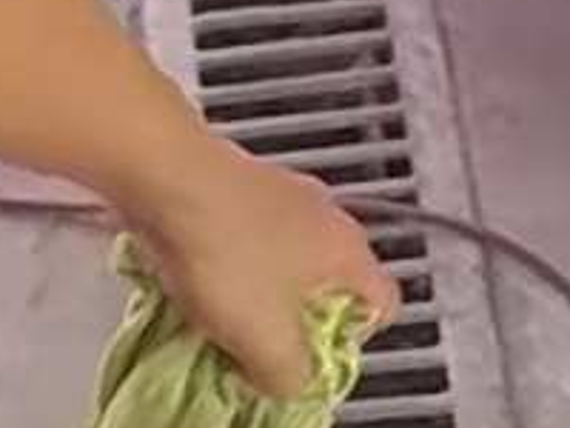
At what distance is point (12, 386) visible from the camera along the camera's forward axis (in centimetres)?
139.9

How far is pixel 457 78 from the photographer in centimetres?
162.8

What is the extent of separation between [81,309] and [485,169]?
418mm

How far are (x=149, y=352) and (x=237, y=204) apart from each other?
82mm

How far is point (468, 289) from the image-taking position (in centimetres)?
151.6

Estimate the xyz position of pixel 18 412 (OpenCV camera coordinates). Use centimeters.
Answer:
(-22.9, 17.0, 139.0)

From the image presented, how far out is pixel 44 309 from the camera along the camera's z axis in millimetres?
1431

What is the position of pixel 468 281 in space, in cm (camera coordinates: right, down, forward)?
(17.1, 6.2, 151.9)

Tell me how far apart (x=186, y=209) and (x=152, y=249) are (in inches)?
1.47

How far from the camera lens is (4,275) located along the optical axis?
57.20 inches

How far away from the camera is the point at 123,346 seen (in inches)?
26.49

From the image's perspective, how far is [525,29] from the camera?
5.594 feet

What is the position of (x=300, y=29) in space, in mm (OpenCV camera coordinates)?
(16, -193, 1733)

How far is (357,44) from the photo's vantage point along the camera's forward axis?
1.69 meters

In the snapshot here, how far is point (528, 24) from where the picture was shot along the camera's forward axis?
67.20 inches

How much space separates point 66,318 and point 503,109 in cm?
49.1
